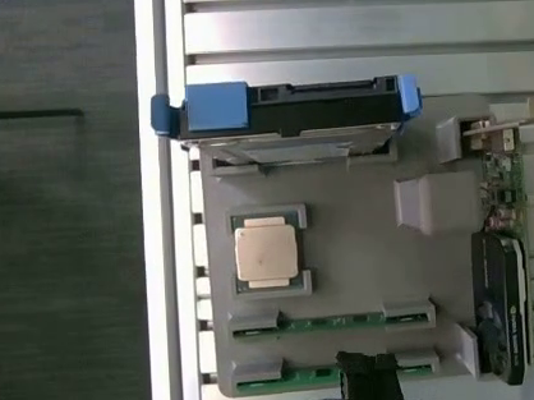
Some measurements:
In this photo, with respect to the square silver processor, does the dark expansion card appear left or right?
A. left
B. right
B. right
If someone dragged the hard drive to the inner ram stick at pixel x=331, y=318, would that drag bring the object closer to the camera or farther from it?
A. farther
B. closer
A. farther
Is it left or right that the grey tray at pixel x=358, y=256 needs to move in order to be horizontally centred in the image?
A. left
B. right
A. left
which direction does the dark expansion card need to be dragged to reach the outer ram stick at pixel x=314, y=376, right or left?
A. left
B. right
A. left
